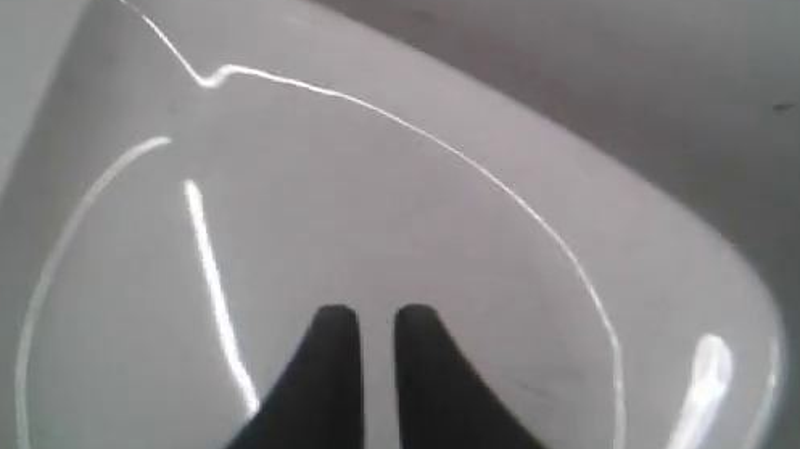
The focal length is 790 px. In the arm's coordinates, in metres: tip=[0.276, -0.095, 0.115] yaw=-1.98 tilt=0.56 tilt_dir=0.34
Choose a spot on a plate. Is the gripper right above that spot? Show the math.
Plate: pixel (330, 203)
Where the gripper would land: (513, 331)
Gap right in the picture ≈ -0.060 m
Gap up in the picture ≈ 0.038 m
Picture right, in the arm's axes = (cos(yaw), sin(yaw)) = (cos(-1.98), sin(-1.98)) = (-0.398, -0.917)
Picture up, in the arm's axes = (-sin(yaw), cos(yaw)) = (0.917, -0.398)
Move = gap right × picture right + gap up × picture up = -0.060 × (-0.398, -0.917) + 0.038 × (0.917, -0.398) = (0.059, 0.040) m
Target = tip + move = (0.276, -0.095) + (0.059, 0.040) = (0.335, -0.055) m
Length of the move = √(0.059² + 0.040²) = 0.071 m
Lined up (within 0.02 m)? 0.071 ≥ 0.02, so no
